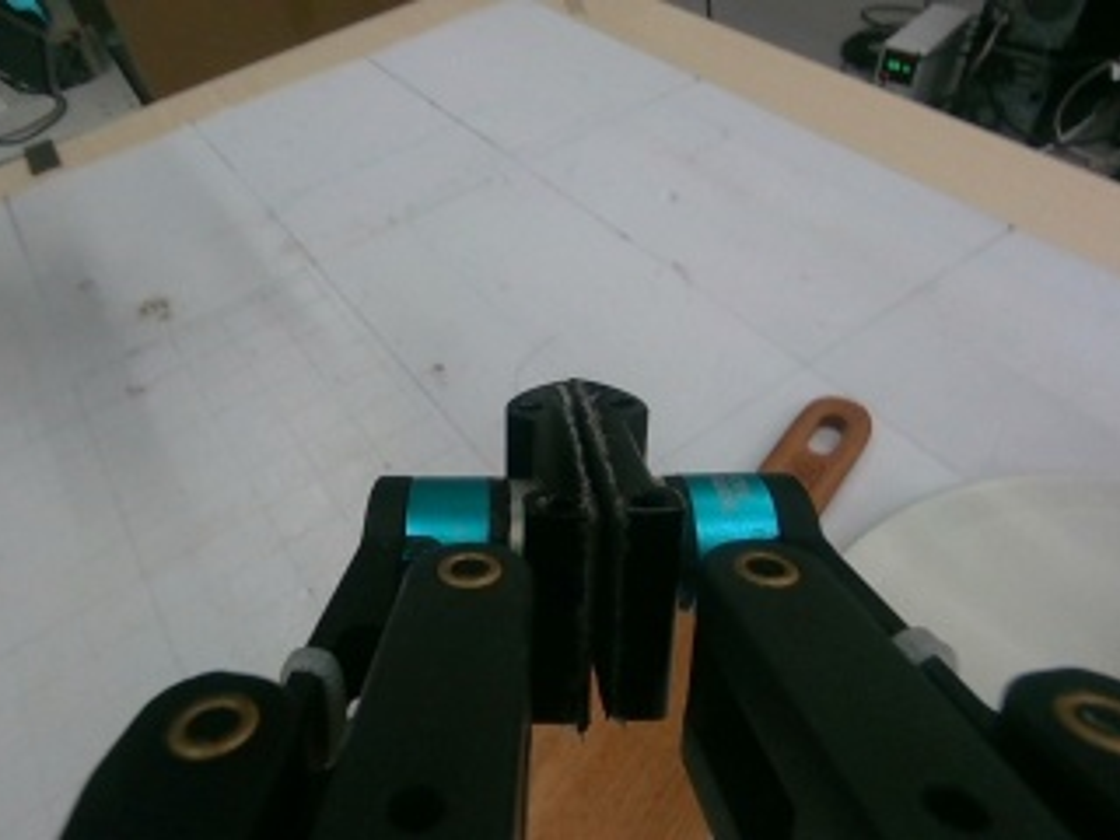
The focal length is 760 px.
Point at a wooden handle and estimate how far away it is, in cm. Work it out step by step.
Position in the image: (817, 449)
Opposite edges: (792, 425), (850, 465)
Size in pixels = sqrt((850 - 792)^2 + (465 - 425)^2) = 70 px
True size ≈ 2.3 cm
Depth = focal length * true size / size in pixels = 760 * 2.3 / 70 = 25.0 cm
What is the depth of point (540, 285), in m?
0.349
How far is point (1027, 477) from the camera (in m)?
0.236
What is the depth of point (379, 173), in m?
0.433
